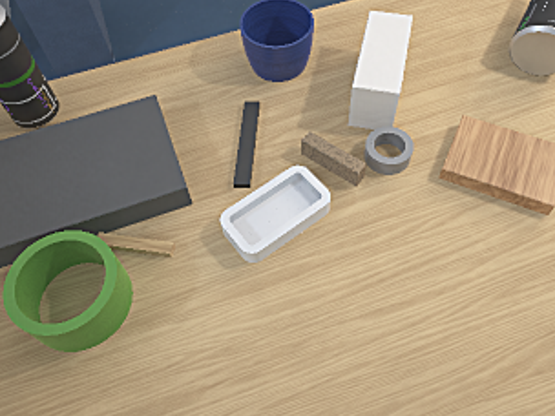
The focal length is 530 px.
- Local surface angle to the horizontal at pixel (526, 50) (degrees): 90
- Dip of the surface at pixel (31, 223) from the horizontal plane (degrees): 0
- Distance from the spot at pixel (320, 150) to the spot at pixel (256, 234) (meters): 0.108
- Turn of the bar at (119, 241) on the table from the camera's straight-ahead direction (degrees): 76
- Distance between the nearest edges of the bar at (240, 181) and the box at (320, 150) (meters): 0.050
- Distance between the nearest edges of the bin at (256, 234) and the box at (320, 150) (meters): 0.023
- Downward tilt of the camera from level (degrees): 59
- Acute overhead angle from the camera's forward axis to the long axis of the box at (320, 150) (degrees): 48
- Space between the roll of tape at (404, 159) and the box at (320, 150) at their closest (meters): 0.013
